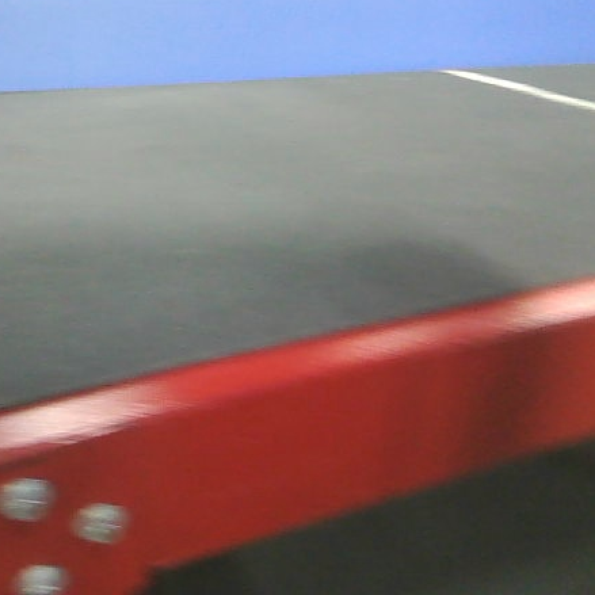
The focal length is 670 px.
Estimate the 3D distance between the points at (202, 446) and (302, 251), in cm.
18.4
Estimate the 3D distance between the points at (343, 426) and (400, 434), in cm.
4.3
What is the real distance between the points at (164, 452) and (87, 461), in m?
0.04
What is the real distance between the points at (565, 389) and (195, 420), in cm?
25.4
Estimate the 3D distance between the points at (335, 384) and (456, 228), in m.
0.21
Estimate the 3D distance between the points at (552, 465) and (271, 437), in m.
1.24
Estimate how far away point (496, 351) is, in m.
0.39
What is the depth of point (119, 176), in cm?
66.1
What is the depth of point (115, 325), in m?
0.38
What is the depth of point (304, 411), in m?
0.35
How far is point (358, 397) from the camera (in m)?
0.36
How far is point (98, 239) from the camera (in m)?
0.51
